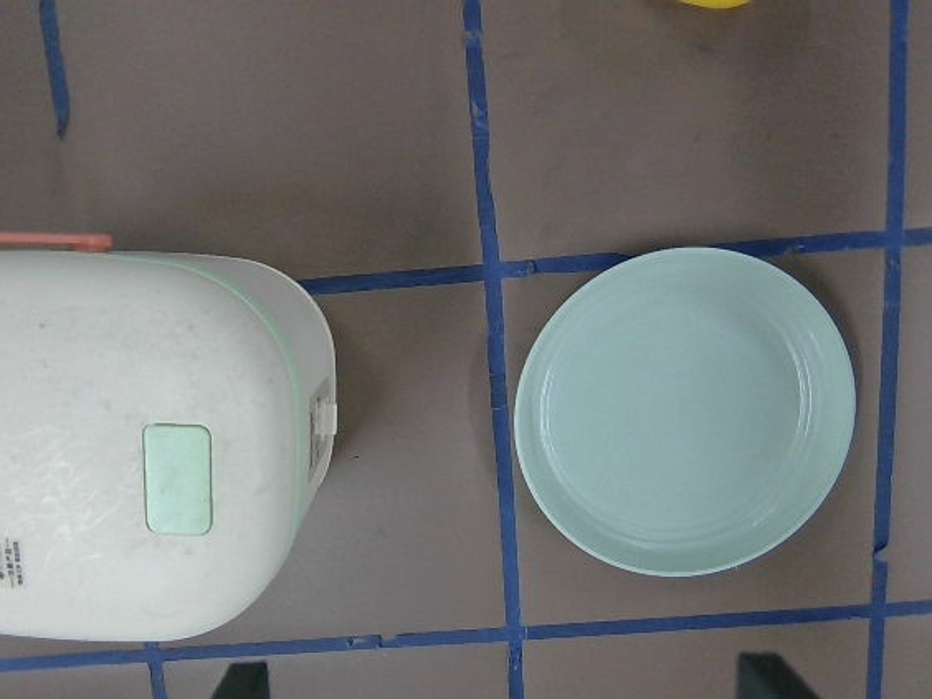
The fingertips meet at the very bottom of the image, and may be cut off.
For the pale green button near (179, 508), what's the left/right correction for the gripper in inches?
4.5 inches left
